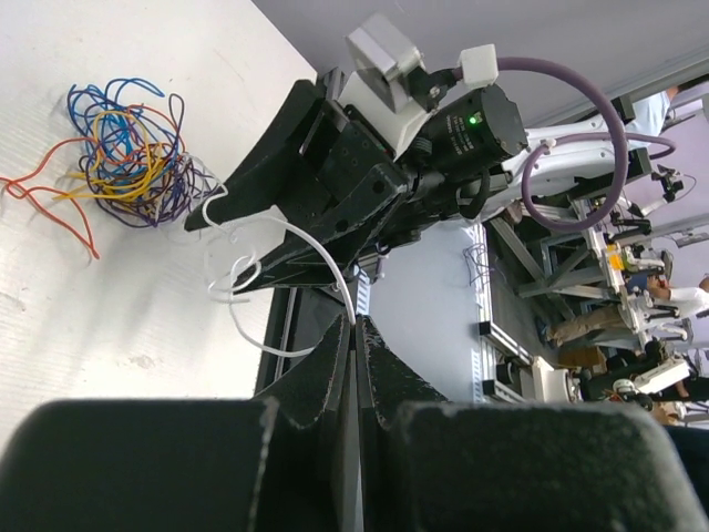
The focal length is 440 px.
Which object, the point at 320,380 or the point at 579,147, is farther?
the point at 579,147

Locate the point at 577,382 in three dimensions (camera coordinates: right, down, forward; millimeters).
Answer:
(535, 267, 1048)

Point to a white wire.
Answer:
[328, 257]

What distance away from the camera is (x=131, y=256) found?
35.6 cm

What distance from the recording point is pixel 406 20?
640mm

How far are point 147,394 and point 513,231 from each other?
365.2cm

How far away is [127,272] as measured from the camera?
0.35 meters

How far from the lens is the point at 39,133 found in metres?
0.32

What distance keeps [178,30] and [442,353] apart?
0.60 meters

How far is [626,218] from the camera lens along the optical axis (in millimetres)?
3208

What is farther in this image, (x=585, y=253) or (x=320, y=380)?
(x=585, y=253)

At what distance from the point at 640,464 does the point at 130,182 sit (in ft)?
1.33

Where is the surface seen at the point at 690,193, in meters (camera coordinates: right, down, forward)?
(2.529, -0.603, 3.260)

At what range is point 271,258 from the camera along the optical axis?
0.27 m

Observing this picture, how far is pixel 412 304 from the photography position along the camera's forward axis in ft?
2.34

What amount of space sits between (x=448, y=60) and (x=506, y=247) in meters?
3.38

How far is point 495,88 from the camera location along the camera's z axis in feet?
1.03

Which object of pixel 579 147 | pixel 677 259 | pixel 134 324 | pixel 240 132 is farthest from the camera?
pixel 677 259
